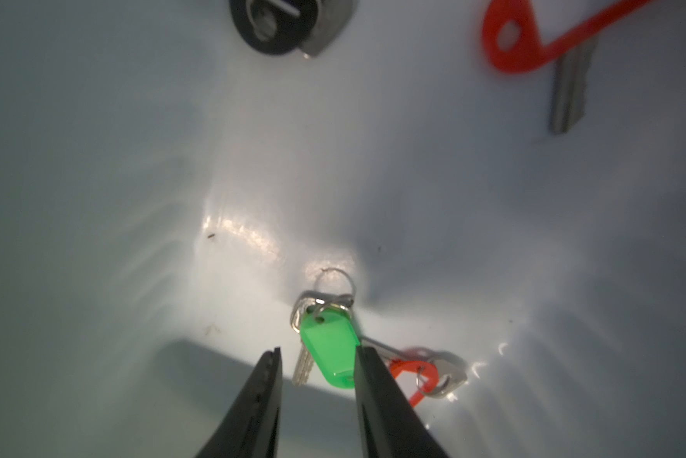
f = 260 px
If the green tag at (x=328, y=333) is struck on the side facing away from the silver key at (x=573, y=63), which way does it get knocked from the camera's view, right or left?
right
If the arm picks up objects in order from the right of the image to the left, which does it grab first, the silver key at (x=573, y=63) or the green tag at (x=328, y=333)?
the silver key
